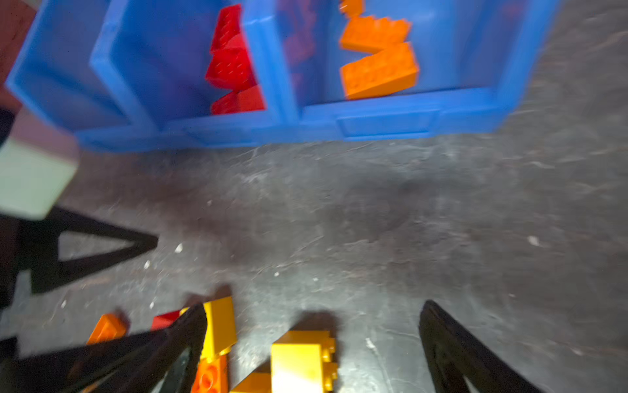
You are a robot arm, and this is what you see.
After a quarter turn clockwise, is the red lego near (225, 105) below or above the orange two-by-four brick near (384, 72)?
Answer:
Above
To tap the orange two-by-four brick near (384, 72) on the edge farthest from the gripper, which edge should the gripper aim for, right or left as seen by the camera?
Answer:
Right
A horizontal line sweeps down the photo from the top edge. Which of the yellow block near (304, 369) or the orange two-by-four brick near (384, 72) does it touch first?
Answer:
The orange two-by-four brick
